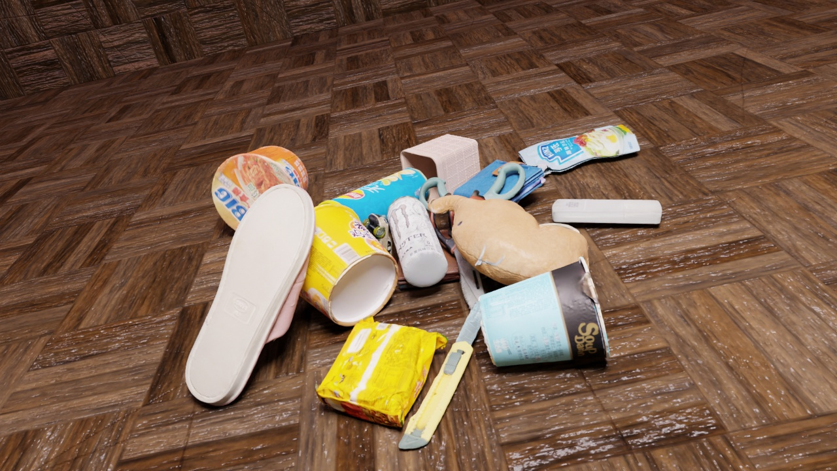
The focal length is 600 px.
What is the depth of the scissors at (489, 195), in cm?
91.3
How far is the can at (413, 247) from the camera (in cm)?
81.4
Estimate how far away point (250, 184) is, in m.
0.99
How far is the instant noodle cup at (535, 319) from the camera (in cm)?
64.3
